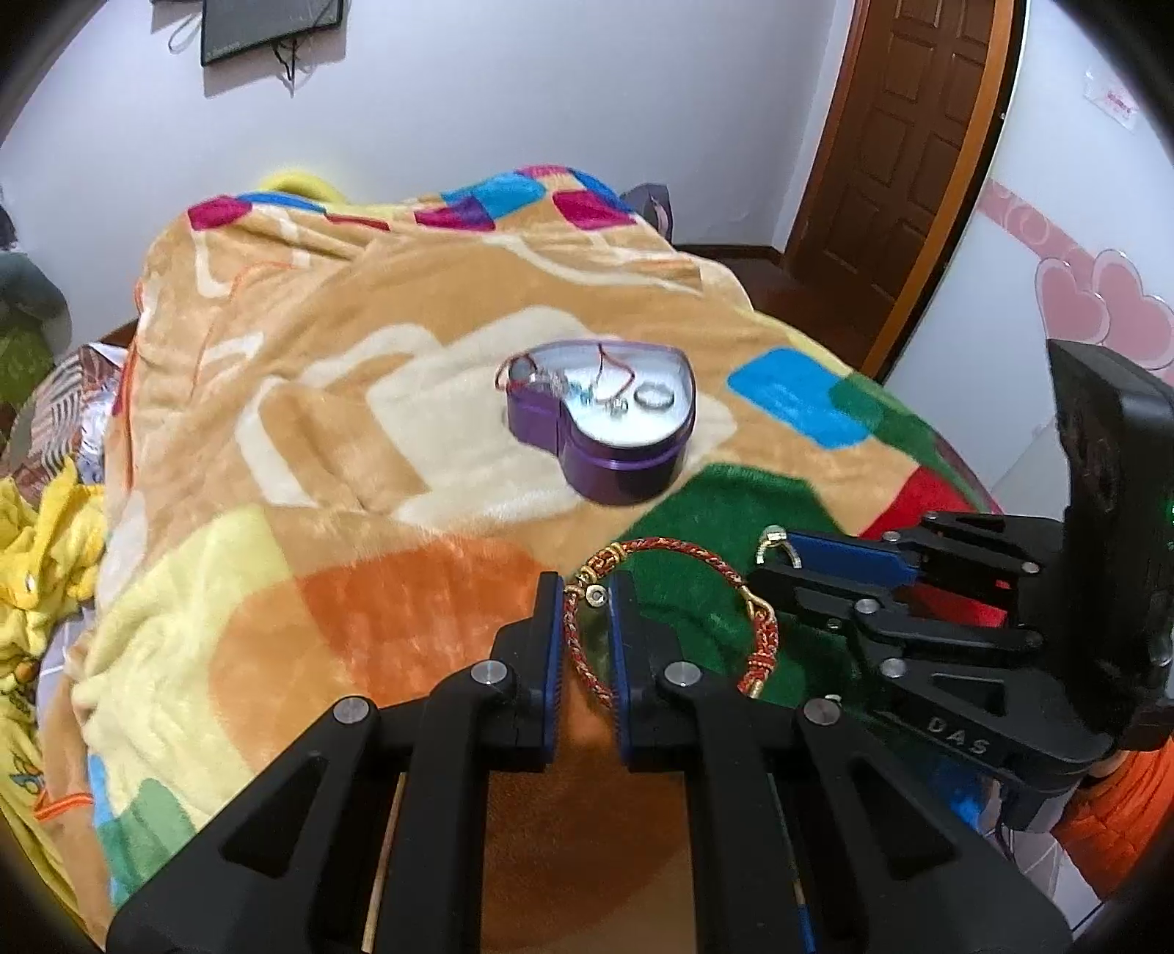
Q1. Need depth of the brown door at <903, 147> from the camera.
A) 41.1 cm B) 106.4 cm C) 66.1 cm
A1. B) 106.4 cm

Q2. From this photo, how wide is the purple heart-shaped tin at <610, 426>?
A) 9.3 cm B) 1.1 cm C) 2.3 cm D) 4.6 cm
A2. A) 9.3 cm

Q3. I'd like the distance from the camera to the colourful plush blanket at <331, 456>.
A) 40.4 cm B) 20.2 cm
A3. B) 20.2 cm

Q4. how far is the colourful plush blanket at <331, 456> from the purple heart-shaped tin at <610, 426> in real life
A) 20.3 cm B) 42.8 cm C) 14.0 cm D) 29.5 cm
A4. C) 14.0 cm

